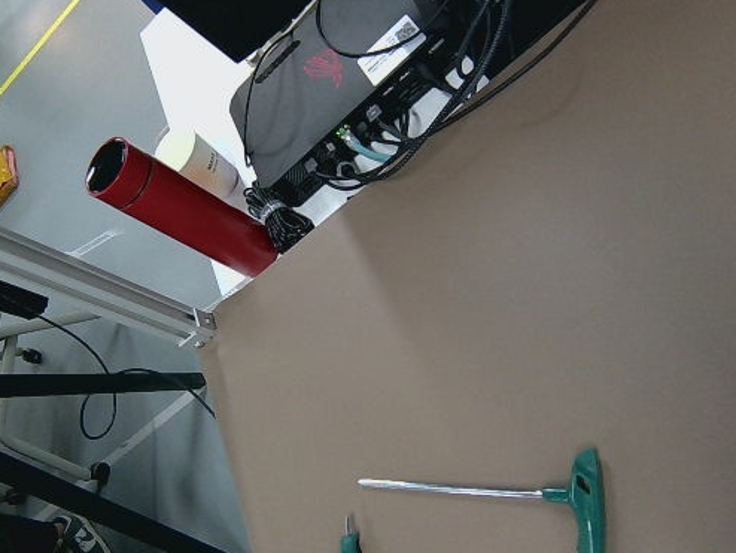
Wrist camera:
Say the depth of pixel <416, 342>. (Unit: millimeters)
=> Roughly 578 mm from the viewpoint.
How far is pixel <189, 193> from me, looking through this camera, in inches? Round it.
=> Roughly 28 in from the viewpoint.
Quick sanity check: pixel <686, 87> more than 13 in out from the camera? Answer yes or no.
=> Yes.
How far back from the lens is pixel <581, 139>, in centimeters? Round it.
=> Its depth is about 56 cm.
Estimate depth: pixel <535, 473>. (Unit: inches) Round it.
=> 19 in from the camera.
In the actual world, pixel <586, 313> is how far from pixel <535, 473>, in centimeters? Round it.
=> Best guess: 12 cm.
